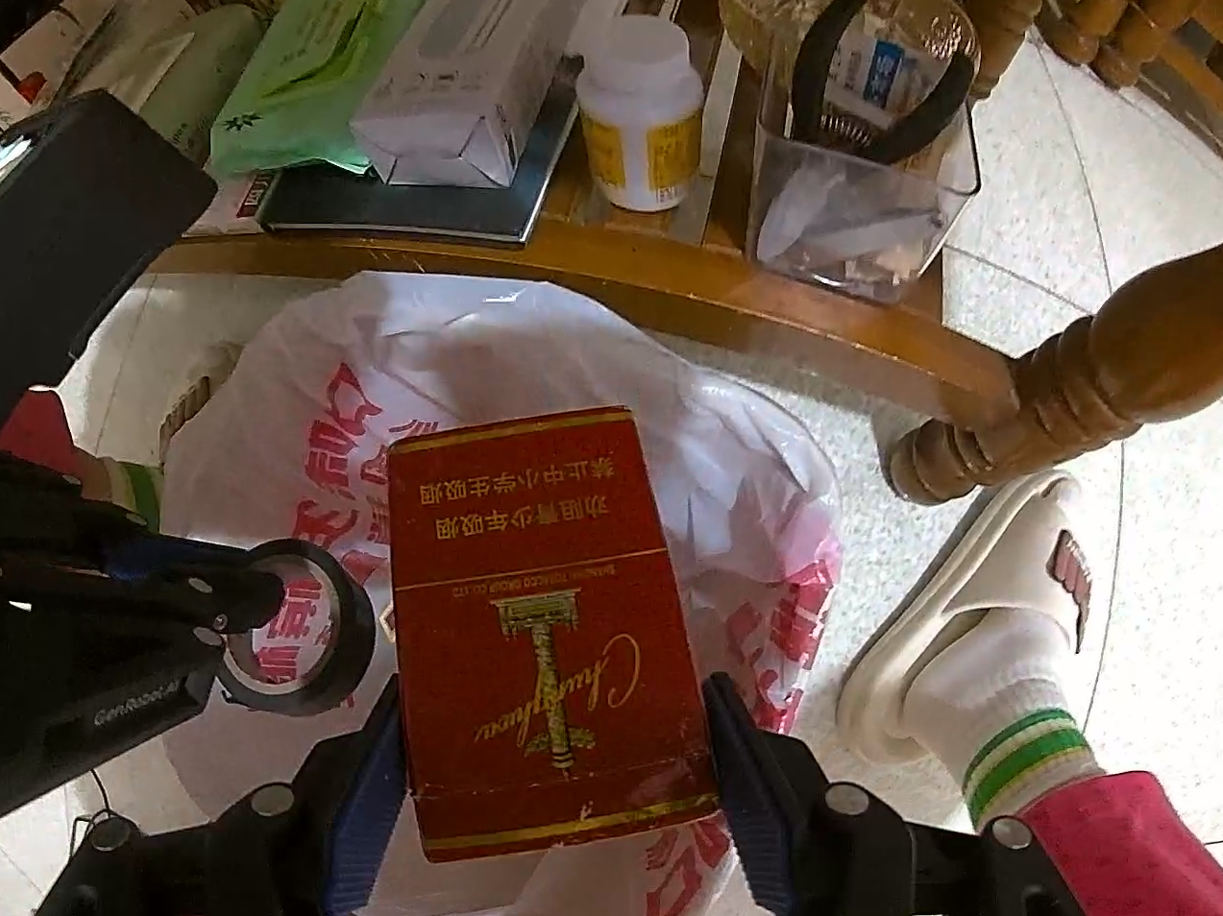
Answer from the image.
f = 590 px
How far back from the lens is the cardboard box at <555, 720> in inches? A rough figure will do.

Looks like 4 inches.

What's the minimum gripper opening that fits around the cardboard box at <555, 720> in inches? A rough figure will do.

roughly 2 inches

